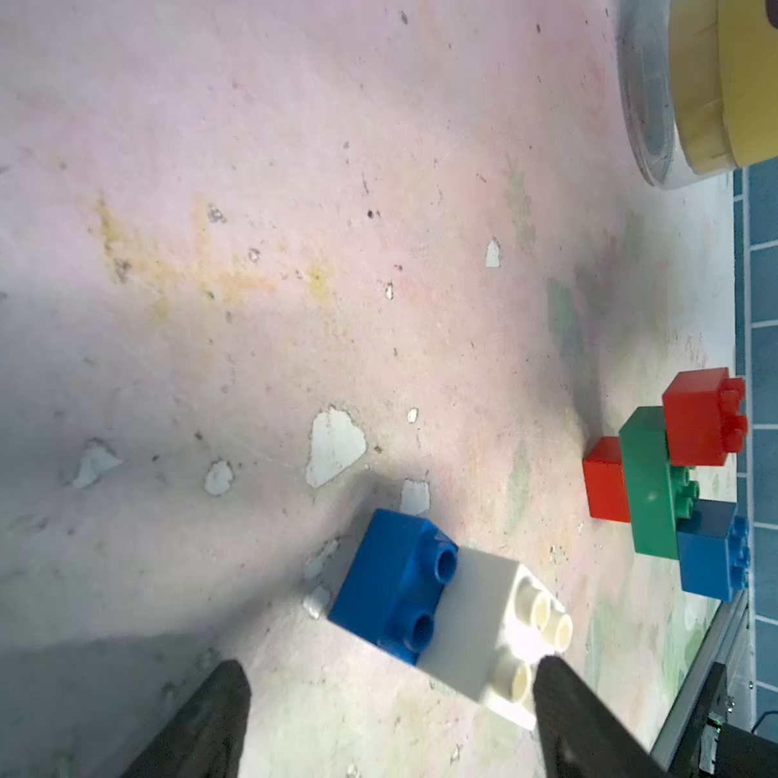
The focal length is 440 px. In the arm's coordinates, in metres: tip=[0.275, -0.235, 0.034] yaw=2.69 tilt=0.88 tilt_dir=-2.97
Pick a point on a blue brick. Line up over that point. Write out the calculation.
Blue brick: at (388, 578)
Where the gripper would land: (348, 640)
Gap right in the image ≈ 0.010 m
Gap up in the image ≈ 0.013 m
Image right, in the arm's axes = (cos(yaw), sin(yaw)) = (cos(2.69), sin(2.69)) = (-0.900, 0.436)
Image up, in the arm's axes = (-sin(yaw), cos(yaw)) = (-0.436, -0.900)
Move = gap right × image right + gap up × image up = 0.010 × (-0.900, 0.436) + 0.013 × (-0.436, -0.900) = (-0.015, -0.007) m
Goal = tip + move = (0.275, -0.235) + (-0.015, -0.007) = (0.260, -0.242) m
Distance to move = √((-0.015)² + (-0.007)²) = 0.017 m
Lined up before moving (within 0.02 m)? 0.017 < 0.02, so yes
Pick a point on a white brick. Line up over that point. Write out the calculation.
White brick: at (489, 607)
Where the gripper would land: (348, 640)
Gap right in the image ≈ 0.025 m
Gap up in the image ≈ 0.008 m
Image right, in the arm's axes = (cos(yaw), sin(yaw)) = (cos(2.69), sin(2.69)) = (-0.900, 0.436)
Image up, in the arm's axes = (-sin(yaw), cos(yaw)) = (-0.436, -0.900)
Move = gap right × image right + gap up × image up = 0.025 × (-0.900, 0.436) + 0.008 × (-0.436, -0.900) = (-0.026, 0.004) m
Goal = tip + move = (0.275, -0.235) + (-0.026, 0.004) = (0.249, -0.231) m
Distance to move = √((-0.026)² + 0.004²) = 0.026 m
Lined up before moving (within 0.02 m)? 0.026 ≥ 0.02, so no
